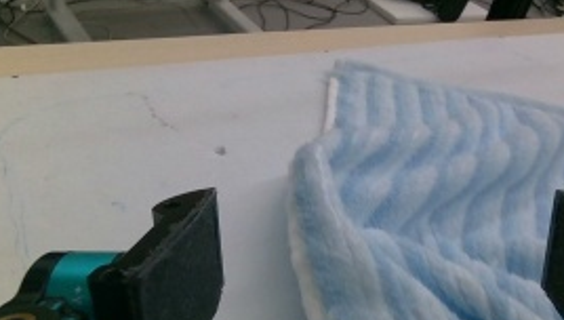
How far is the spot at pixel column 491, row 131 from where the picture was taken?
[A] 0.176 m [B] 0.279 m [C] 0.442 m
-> [B] 0.279 m
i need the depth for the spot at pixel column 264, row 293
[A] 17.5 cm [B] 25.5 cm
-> [A] 17.5 cm
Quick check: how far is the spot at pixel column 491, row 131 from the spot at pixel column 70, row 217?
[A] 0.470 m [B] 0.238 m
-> [B] 0.238 m
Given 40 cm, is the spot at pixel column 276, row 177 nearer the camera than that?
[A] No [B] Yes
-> [B] Yes
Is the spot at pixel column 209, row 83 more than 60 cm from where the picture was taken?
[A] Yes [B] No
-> [B] No
